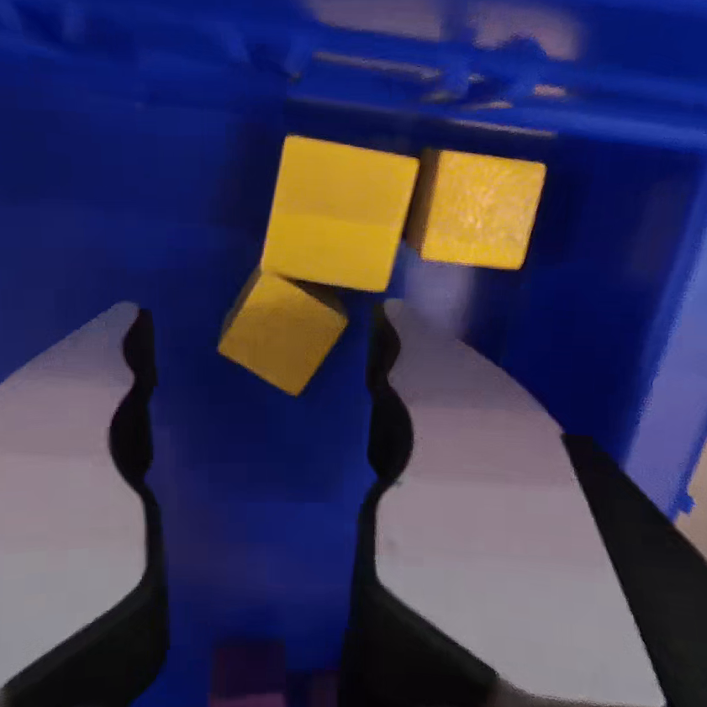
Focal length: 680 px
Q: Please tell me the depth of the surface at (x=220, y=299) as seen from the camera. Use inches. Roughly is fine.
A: The surface at (x=220, y=299) sits 6 inches from the camera.
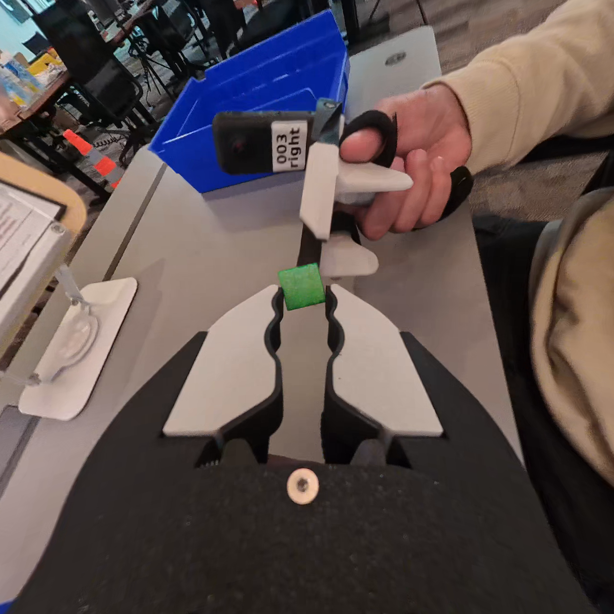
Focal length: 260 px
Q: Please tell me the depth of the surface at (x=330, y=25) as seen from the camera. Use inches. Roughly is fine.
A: The surface at (x=330, y=25) sits 16 inches from the camera.
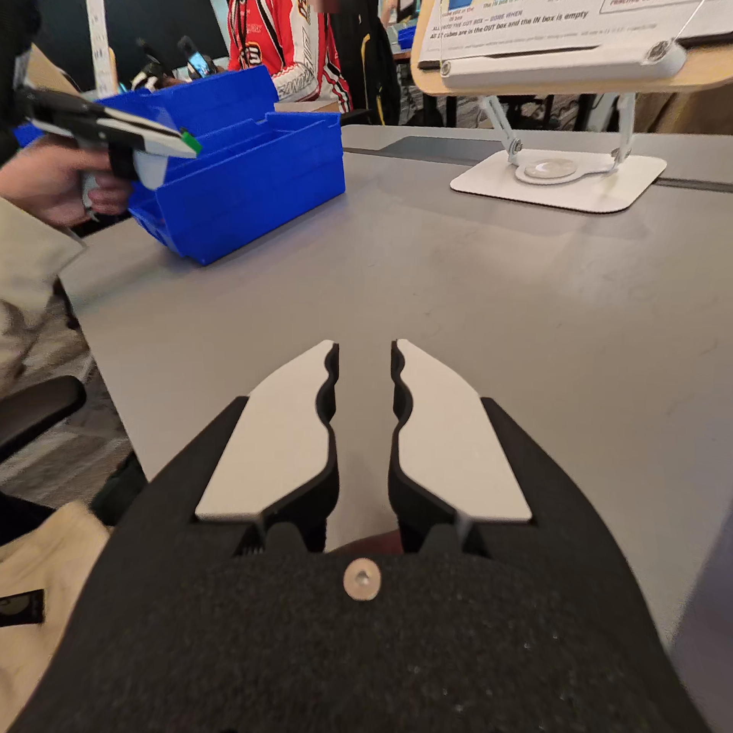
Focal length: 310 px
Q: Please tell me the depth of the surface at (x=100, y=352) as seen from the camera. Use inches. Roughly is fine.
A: The surface at (x=100, y=352) sits 13 inches from the camera.
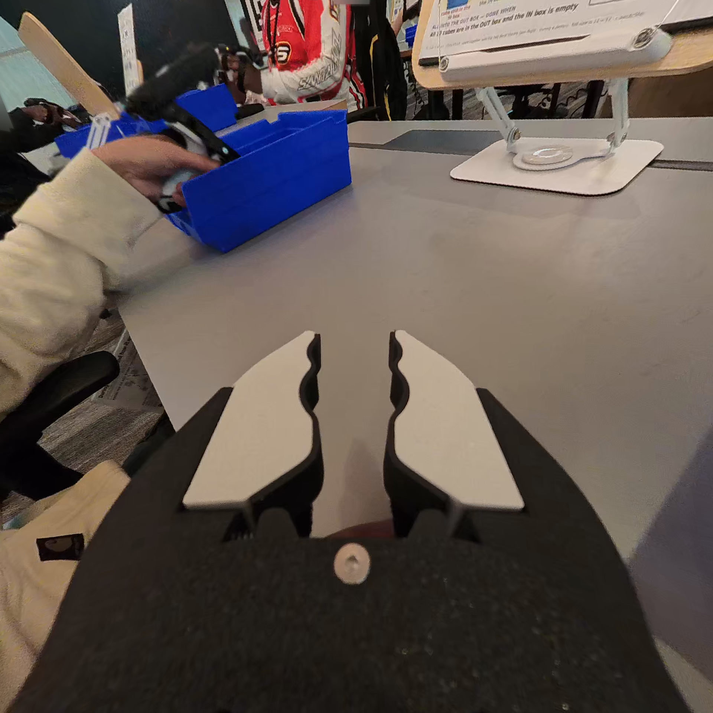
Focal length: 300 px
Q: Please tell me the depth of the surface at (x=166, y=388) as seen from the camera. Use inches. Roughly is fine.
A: The surface at (x=166, y=388) sits 11 inches from the camera.
